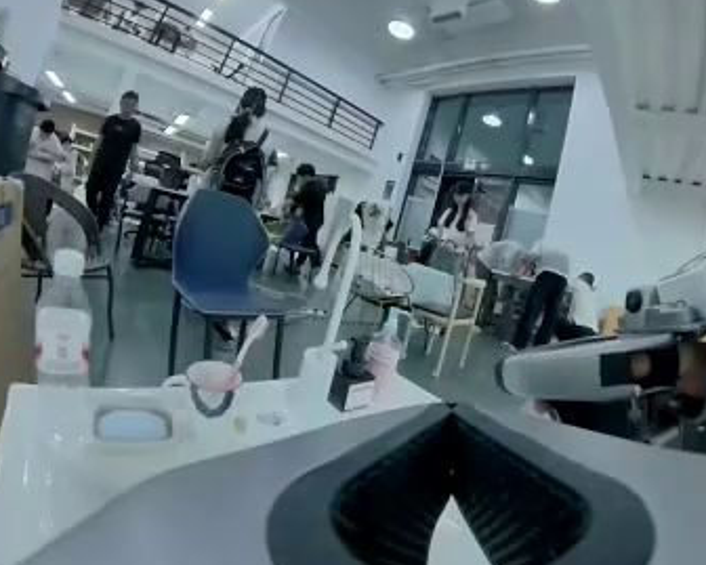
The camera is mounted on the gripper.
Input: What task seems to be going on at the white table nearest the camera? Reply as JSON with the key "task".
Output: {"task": "using a gripper to handle or tidy small toiletry-like items on the table"}
Input: Not the pixel distance, the real one: how far is the cup at (213, 383) from pixel (646, 57)? Give it in meters. No need to be exact. Number only.
Output: 2.9
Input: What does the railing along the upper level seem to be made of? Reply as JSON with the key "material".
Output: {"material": "metal"}
Input: Tell me which of pixel (435, 353) and pixel (562, 133) is more distant from the lens.
Output: pixel (562, 133)
Input: Which one is closer to the lens, the cup at (213, 383) or pixel (612, 217), in this image?
Output: cup at (213, 383)
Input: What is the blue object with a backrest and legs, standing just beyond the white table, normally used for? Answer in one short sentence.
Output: It is normally used for sitting on.
